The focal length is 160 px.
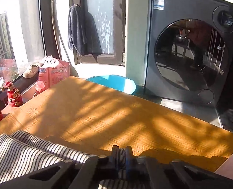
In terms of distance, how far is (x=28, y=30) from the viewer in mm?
1143

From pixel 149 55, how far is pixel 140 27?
212 millimetres

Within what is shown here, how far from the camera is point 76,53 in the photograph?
4.150 feet

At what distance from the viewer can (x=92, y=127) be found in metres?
0.232

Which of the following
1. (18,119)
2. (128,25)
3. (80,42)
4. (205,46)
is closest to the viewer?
(18,119)

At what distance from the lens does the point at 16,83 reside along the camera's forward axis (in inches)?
37.50

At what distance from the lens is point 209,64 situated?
93.5cm

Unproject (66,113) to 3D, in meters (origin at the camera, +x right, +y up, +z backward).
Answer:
(-0.087, -0.032, -0.260)

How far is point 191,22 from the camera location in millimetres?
833

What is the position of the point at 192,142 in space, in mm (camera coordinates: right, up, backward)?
(112, -69, -202)

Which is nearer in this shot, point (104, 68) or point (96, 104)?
point (96, 104)

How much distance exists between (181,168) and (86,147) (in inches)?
5.93

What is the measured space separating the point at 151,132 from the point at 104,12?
1086 millimetres

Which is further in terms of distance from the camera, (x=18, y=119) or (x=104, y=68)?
(x=104, y=68)

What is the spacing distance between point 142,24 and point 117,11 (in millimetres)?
211

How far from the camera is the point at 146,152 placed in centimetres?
19.2

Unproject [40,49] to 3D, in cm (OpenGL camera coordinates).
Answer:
(-69.1, 42.6, -126.7)

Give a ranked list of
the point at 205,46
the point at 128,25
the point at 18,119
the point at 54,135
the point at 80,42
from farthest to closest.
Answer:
the point at 80,42, the point at 128,25, the point at 205,46, the point at 18,119, the point at 54,135

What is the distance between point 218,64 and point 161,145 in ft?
3.296

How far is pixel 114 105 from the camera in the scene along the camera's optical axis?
27.9 cm

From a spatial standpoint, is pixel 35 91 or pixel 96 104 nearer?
pixel 96 104

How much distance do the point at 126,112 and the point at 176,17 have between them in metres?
0.863

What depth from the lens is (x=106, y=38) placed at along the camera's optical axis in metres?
1.173
